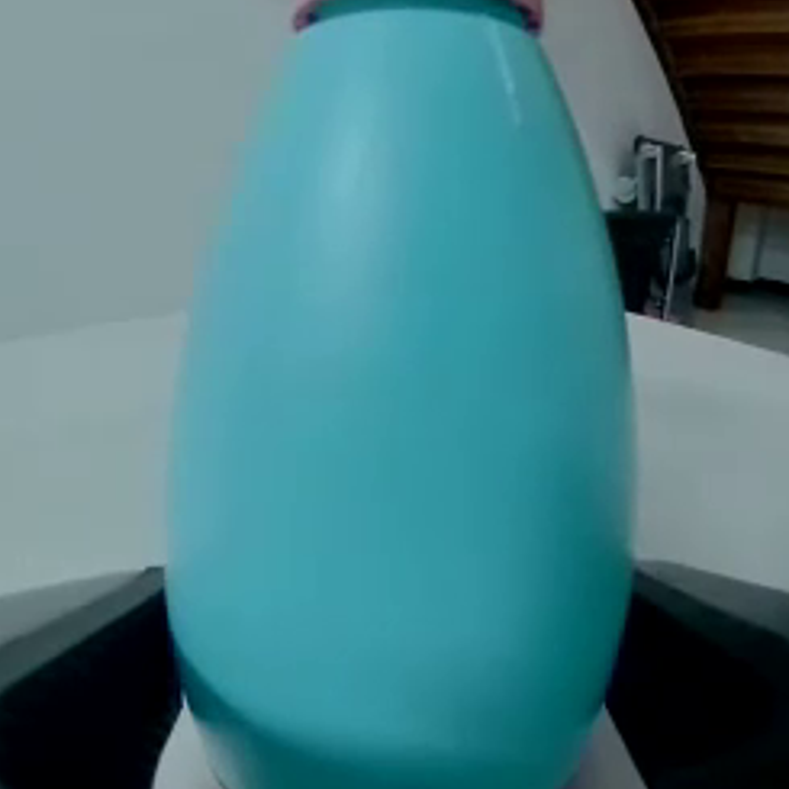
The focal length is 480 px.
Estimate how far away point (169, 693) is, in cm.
7.9
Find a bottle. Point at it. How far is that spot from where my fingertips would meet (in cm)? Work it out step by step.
Where the fingertips would meet: at (435, 564), depth ≈ 11.0 cm
Bottle: at (404, 436), depth ≈ 5.7 cm
Ahead = object depth − fingertip depth = 5.7 − 11.0 = -5.3 cm
Right of the fingertips ≈ -0.8 cm
Down from the fingertips ≈ -4.2 cm
Total distance = √(ahead² + right² + down²) = √((-5.3)² + (-0.8)² + (-4.2)²) = 6.8 cm
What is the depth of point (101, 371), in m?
0.281
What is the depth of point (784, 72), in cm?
175.9
